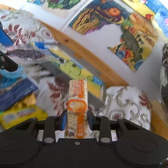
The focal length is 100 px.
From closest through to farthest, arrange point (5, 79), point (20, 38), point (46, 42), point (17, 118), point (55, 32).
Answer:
point (17, 118), point (5, 79), point (20, 38), point (46, 42), point (55, 32)

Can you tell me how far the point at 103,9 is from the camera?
0.49 metres

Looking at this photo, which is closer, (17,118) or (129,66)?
(17,118)

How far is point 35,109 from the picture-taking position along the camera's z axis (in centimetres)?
18.8

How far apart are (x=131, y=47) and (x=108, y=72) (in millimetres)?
236

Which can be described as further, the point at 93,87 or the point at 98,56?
the point at 98,56

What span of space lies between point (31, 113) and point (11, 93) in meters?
0.06

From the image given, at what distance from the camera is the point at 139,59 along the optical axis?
0.54 meters

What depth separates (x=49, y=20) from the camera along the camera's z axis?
0.54 metres

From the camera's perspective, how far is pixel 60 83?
30.4 centimetres

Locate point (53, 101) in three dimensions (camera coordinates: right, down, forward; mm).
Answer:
(-81, 48, 246)

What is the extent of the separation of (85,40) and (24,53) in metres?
0.50

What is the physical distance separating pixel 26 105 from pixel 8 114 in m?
0.06

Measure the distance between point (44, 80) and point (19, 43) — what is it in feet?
0.65

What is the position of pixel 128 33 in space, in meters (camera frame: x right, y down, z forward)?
(0.291, -0.322, 0.508)

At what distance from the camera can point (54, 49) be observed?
1.608 feet

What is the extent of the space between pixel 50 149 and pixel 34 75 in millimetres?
257

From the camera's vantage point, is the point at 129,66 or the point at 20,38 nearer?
the point at 20,38

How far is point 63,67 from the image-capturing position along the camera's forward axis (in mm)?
402

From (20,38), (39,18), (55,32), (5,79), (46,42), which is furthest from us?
(39,18)

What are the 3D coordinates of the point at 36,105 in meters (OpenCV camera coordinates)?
(-0.110, 0.050, 0.200)

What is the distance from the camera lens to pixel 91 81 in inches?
19.35

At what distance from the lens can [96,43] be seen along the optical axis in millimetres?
555
